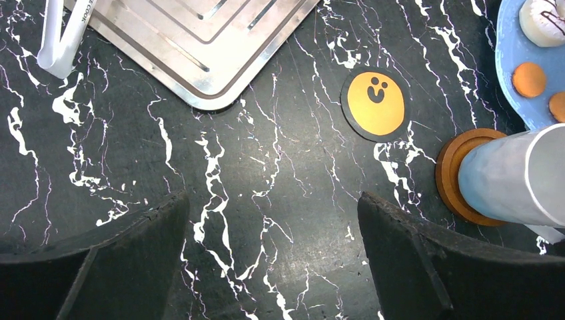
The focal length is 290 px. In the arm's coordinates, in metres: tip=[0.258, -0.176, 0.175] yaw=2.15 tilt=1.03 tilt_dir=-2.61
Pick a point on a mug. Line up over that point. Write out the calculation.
Mug: pixel (513, 176)
Where the gripper would land: (261, 201)
Offset right in the picture: about 0.210 m
Offset up in the picture: about 0.021 m
Picture right, in the arm's axes = (cos(yaw), sin(yaw)) = (cos(2.15), sin(2.15)) = (-0.547, 0.837)
Picture up, in the arm's axes = (-sin(yaw), cos(yaw)) = (-0.837, -0.547)
Move = offset right * picture right + offset up * picture up = 0.210 * (-0.547, 0.837) + 0.021 * (-0.837, -0.547) = (-0.132, 0.164) m
Goal = tip + move = (0.258, -0.176) + (-0.132, 0.164) = (0.126, -0.012) m
Distance to move = sqrt((-0.132)^2 + 0.164^2) = 0.211 m
Lined up to begin with (within 0.02 m)? 0.211 >= 0.02, so no
